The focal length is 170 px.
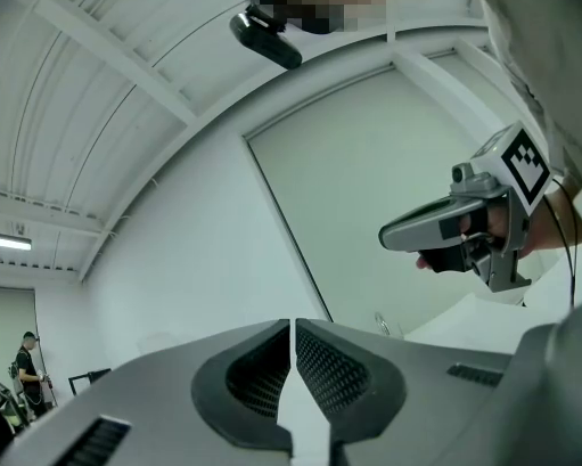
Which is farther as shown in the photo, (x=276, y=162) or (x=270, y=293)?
(x=276, y=162)

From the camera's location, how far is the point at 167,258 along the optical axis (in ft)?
3.981

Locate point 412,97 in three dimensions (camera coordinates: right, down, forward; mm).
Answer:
(1005, -1137, 1042)

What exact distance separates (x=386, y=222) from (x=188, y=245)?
135.1cm

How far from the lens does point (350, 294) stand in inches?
36.63

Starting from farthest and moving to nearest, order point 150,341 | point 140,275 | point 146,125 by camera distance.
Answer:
point 140,275 > point 146,125 > point 150,341

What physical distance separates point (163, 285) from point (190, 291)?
0.351m

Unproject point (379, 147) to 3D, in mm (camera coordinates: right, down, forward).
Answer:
(613, -597, 1053)

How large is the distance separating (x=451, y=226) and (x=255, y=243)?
3.063ft

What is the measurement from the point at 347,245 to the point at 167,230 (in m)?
1.405

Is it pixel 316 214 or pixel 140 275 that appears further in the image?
pixel 140 275

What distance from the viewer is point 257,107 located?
121.6cm

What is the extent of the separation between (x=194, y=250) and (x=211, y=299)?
1.221ft

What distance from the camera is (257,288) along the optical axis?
929 millimetres

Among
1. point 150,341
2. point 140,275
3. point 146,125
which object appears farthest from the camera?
point 140,275

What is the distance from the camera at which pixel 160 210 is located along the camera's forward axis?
1.364 meters

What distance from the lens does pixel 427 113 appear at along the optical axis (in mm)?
986

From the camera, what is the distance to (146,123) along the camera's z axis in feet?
3.569

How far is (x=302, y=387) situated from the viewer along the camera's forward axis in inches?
29.10

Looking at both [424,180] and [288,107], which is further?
[288,107]

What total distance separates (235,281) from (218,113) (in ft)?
4.325

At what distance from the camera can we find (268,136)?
1.338 metres

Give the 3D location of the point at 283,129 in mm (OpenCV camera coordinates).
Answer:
(-65, -860, 1308)
